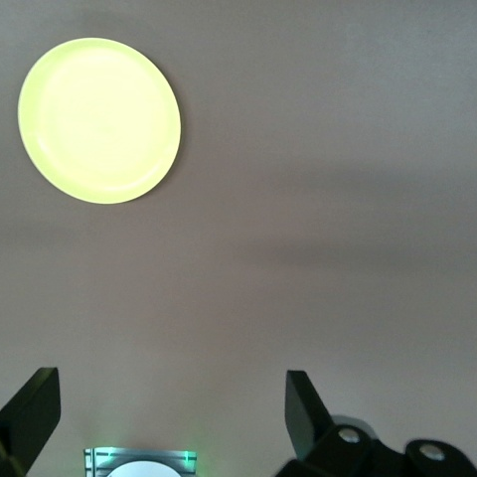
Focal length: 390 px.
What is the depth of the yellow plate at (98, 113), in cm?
42.9
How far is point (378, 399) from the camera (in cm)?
63.3
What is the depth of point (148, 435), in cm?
65.4
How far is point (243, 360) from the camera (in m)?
0.60
